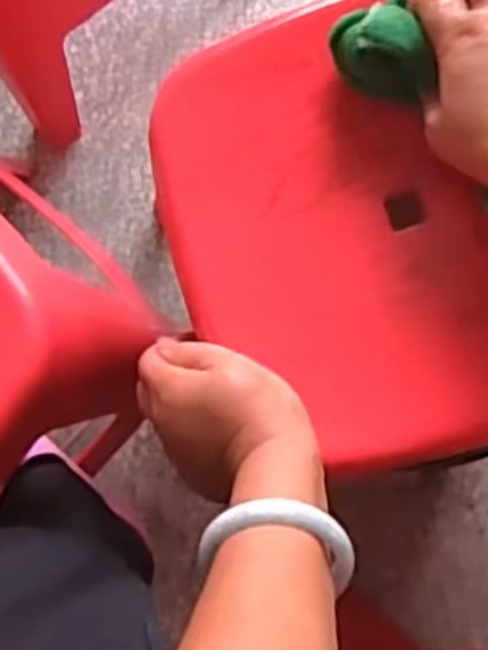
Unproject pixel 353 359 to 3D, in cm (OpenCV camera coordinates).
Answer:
(6.7, 2.0, 56.4)

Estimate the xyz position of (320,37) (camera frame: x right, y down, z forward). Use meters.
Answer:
(0.048, -0.179, 0.554)

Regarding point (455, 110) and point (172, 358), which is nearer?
point (455, 110)

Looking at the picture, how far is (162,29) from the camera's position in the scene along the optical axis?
3.403 feet

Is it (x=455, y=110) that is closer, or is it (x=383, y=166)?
(x=455, y=110)

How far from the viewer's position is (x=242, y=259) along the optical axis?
56.0 centimetres

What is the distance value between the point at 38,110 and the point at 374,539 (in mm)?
576

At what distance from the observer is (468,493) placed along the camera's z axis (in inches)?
38.81

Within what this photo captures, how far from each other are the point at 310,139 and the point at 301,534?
245mm

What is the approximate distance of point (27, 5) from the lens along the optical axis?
0.79 metres

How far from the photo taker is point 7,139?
1.03 metres

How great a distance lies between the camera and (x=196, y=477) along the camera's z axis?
53.6cm

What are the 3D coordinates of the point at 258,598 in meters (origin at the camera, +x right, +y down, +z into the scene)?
(0.006, 0.116, 0.400)

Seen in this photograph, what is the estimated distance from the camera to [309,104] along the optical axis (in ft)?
1.83

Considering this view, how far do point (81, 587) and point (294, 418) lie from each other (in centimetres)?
14.3

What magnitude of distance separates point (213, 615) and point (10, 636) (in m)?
0.09

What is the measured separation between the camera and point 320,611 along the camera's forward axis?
417mm

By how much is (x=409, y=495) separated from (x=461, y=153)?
0.57 metres

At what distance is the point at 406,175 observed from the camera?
555mm

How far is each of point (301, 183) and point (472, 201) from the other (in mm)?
103
